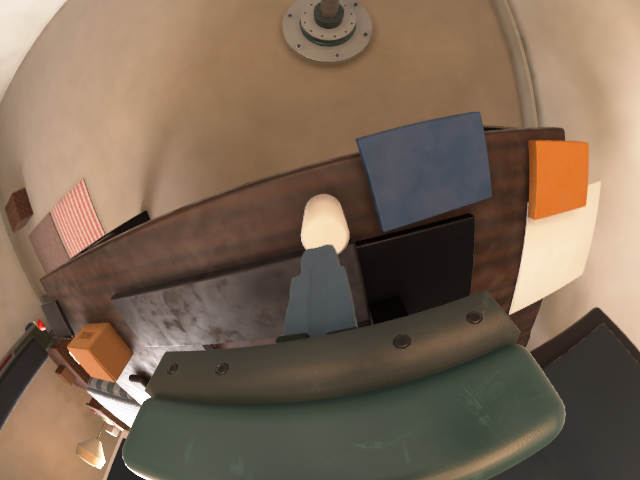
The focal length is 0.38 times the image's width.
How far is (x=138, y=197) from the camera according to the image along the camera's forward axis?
1.076 metres

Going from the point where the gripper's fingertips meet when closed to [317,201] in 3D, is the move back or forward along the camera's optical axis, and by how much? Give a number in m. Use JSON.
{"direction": "forward", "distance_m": 0.165}

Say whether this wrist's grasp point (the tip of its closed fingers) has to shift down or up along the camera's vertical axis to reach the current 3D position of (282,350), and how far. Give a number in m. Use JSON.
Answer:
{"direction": "down", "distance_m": 0.018}

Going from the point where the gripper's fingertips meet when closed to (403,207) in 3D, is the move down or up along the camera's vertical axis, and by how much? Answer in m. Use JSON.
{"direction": "up", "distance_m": 0.059}

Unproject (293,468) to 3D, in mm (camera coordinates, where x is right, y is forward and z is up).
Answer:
(-5, 31, -43)

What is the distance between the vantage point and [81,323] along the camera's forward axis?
503mm

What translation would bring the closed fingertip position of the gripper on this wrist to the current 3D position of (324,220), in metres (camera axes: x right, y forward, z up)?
(0.004, 0.112, 0.034)

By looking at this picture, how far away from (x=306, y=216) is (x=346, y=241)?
0.057 m

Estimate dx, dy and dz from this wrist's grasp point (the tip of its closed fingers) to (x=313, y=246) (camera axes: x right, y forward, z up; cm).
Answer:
(-0.9, 12.6, 0.5)

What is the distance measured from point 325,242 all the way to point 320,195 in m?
0.094

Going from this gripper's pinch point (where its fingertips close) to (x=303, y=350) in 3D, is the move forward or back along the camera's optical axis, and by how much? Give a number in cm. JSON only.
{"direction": "back", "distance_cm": 9.2}

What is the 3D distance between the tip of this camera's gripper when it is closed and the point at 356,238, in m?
0.233

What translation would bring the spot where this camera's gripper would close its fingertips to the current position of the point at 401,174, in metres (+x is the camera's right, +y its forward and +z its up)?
(0.111, 0.160, 0.103)

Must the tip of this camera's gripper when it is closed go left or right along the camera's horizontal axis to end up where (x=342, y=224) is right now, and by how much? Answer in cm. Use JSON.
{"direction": "right", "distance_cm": 2.4}

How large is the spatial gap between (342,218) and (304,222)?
0.144 feet

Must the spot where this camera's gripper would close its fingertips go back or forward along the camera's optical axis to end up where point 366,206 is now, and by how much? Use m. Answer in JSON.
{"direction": "forward", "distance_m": 0.204}

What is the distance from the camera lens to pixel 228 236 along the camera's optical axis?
1.230ft

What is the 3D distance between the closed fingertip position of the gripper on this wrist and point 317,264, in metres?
0.024

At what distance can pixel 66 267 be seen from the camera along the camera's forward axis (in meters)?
0.408

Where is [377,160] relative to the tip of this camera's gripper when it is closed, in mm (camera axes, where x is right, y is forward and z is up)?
(75, 152, 119)
